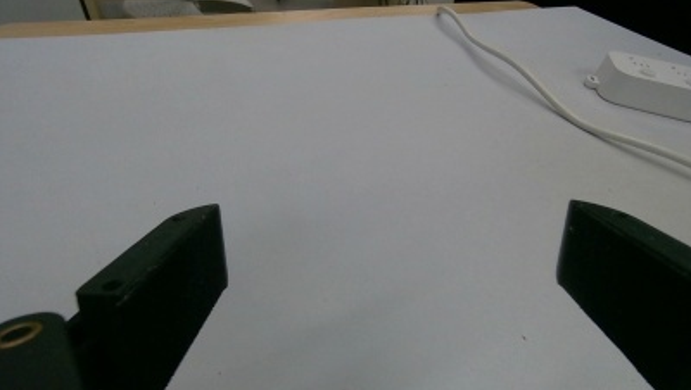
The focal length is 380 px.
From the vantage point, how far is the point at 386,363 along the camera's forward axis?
16.3cm

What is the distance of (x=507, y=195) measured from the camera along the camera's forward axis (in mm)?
252

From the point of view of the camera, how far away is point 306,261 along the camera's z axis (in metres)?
0.198

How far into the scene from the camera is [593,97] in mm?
379

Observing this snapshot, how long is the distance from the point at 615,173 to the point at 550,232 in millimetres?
106

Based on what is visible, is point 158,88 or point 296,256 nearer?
point 296,256

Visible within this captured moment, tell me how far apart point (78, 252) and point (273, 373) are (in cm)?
11.8

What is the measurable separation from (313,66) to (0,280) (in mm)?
280

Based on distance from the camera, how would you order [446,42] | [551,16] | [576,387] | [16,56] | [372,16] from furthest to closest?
[551,16] > [372,16] > [446,42] > [16,56] > [576,387]

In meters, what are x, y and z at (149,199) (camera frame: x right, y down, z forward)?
(-0.114, 0.003, 0.219)

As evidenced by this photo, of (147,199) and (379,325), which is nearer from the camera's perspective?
(379,325)

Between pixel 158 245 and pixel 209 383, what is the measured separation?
10.4 centimetres

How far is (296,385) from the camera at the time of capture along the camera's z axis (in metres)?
0.153

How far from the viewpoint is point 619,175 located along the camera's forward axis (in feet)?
0.928

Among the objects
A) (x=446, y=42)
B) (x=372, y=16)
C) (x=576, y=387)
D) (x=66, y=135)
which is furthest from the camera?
(x=372, y=16)

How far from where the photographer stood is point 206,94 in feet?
1.007

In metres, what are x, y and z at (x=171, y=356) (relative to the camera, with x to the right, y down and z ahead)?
(-0.033, 0.031, 0.071)

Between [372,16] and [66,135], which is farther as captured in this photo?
[372,16]

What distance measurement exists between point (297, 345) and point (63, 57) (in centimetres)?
33.4

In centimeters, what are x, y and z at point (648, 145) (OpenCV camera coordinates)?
(25.1, -4.1, 30.3)

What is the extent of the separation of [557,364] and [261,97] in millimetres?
270

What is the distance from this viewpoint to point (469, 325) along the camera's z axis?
18.0cm

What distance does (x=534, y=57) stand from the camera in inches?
17.32
